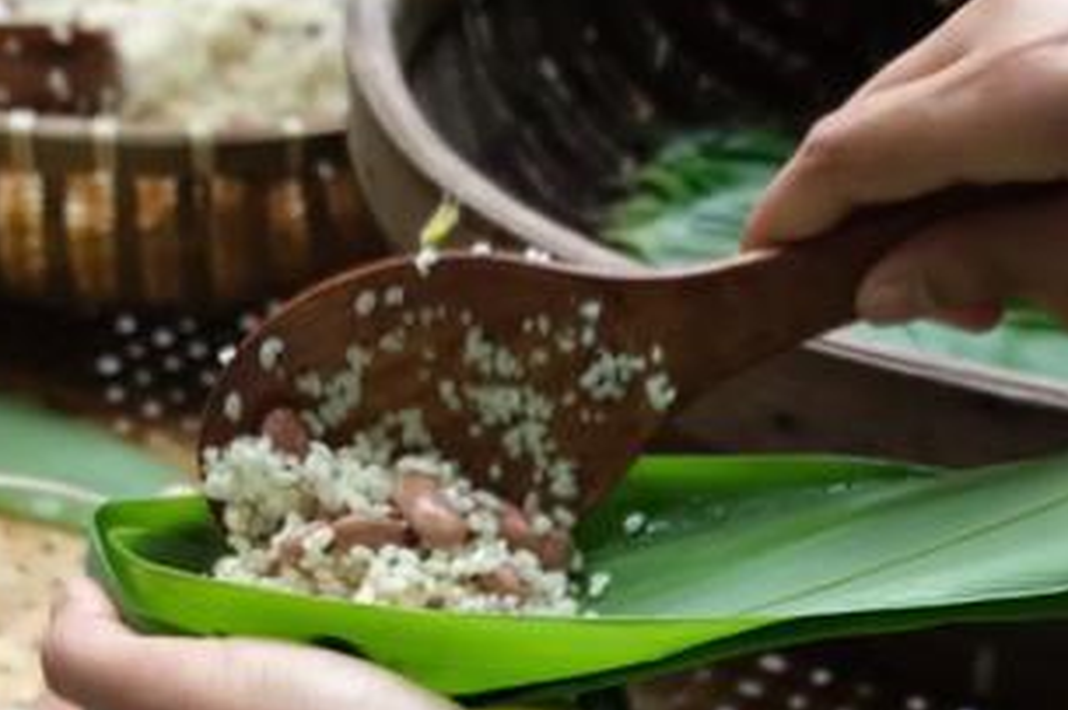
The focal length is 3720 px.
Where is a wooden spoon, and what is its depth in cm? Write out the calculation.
Location: (544, 351)
Opposite edges: (208, 407), (1013, 197)
Apparent span = sqrt((1013 - 208)^2 + (407 - 197)^2) = 832 px
Physical span: about 19.2 cm
Distance = focal length * physical span / apparent span = 3720 * 19.2 / 832 = 85.8 cm
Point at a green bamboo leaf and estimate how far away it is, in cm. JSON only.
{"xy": [765, 550], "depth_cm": 86.0}
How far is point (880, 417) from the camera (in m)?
0.910
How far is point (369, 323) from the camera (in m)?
0.852
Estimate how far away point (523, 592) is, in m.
0.842
